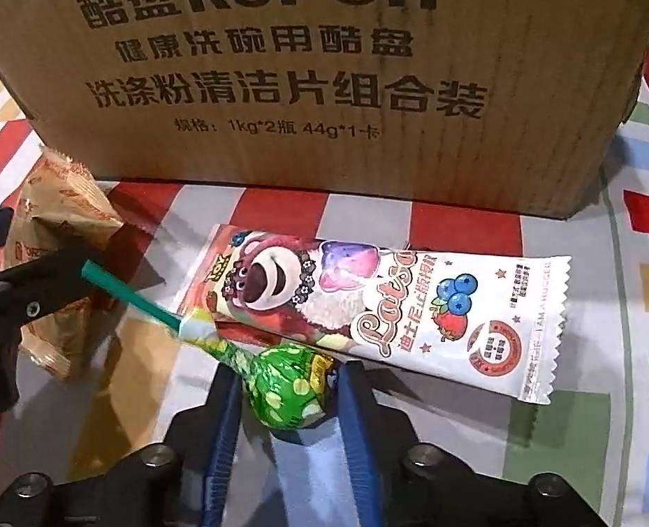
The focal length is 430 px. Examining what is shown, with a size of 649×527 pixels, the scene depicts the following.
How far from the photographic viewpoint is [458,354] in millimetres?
103

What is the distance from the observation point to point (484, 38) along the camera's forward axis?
9.2 centimetres

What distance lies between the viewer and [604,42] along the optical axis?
0.08 m

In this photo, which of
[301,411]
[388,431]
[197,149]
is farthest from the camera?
[197,149]

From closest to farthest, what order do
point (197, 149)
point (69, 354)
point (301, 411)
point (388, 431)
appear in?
point (388, 431) < point (301, 411) < point (69, 354) < point (197, 149)

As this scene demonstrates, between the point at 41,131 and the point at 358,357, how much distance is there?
0.538 ft

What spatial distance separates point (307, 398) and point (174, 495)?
0.161ft

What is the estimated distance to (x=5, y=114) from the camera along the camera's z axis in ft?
0.80

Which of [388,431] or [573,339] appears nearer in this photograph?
[388,431]

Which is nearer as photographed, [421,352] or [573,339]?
[421,352]

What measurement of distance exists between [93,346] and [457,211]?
146mm

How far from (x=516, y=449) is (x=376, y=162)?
4.10 inches

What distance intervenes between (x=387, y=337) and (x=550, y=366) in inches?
1.72

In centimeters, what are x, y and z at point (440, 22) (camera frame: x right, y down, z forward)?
(2.9, -5.8, 9.1)

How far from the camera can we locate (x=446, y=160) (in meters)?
0.14

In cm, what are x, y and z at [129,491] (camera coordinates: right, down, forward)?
(-3.4, 4.1, 6.4)

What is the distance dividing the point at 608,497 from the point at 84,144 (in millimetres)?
240

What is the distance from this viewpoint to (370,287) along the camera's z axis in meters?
0.12

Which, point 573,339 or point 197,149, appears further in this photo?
point 197,149

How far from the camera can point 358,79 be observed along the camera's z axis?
0.11 meters

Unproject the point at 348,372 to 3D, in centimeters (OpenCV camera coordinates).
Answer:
(0.7, 2.9, 11.3)

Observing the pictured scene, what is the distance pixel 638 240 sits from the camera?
5.61 inches

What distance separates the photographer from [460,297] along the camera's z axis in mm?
109
